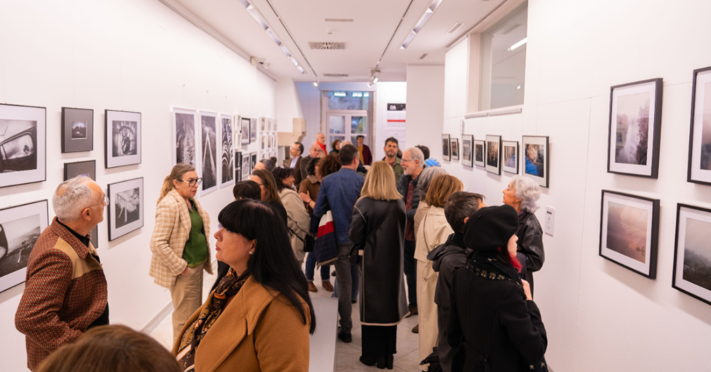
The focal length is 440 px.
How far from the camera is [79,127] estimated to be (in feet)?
12.4

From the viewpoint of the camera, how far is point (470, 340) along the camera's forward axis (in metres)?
2.44

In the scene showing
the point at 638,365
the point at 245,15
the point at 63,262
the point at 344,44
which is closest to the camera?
the point at 63,262

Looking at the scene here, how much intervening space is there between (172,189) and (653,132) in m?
3.74

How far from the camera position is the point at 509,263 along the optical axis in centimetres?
233

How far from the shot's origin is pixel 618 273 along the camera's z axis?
319 centimetres

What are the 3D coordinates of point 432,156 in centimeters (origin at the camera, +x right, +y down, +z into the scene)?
(200, -75, 1144)

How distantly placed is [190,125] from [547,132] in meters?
4.90

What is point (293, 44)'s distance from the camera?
891 centimetres

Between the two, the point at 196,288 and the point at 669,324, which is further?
the point at 196,288

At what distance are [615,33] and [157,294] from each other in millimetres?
5508

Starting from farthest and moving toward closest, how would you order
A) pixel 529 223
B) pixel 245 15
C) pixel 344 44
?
pixel 344 44, pixel 245 15, pixel 529 223

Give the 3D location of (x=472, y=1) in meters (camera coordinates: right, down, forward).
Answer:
(1.54, -2.42, 5.81)

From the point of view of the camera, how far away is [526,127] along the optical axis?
16.6 feet

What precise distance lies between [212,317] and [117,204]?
10.5 feet

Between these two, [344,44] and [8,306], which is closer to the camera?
[8,306]

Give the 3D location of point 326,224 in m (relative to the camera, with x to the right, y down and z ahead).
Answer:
(-0.31, 0.41, 4.79)

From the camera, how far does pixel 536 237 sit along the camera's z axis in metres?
3.48

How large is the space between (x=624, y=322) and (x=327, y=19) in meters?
5.66

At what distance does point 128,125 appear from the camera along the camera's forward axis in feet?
15.3

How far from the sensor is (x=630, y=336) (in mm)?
2990

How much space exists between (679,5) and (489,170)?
3.88 metres

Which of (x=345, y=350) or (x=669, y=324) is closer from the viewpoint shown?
(x=669, y=324)
